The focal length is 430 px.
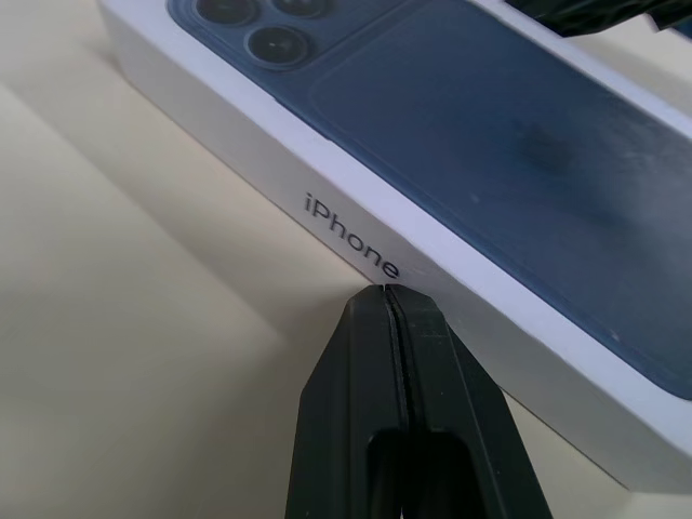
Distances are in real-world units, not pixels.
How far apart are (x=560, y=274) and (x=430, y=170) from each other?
0.03 m

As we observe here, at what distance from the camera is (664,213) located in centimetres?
9.7

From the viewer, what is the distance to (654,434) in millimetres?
74

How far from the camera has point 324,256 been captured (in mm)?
109

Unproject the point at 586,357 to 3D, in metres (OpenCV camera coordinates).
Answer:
(0.044, 0.018, 0.077)

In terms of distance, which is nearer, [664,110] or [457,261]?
[457,261]

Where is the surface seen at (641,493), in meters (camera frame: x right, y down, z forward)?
(0.068, 0.053, 0.095)

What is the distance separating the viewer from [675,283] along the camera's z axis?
0.09 m

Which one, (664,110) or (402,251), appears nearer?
(402,251)

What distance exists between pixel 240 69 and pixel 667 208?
10.4 cm

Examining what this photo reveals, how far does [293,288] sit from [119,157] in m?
0.06

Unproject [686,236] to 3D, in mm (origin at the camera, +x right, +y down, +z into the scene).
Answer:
(77, -6, 95)

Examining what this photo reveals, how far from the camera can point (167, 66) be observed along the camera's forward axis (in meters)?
0.10

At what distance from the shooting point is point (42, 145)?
0.11 metres

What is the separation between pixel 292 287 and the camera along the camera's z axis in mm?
104

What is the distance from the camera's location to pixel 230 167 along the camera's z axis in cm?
11.5

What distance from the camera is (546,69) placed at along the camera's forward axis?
0.11m

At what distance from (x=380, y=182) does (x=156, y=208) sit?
5.9 centimetres

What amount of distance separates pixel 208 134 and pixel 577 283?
9.5 cm

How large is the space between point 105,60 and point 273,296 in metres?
0.09

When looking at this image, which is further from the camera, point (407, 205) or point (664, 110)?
point (664, 110)
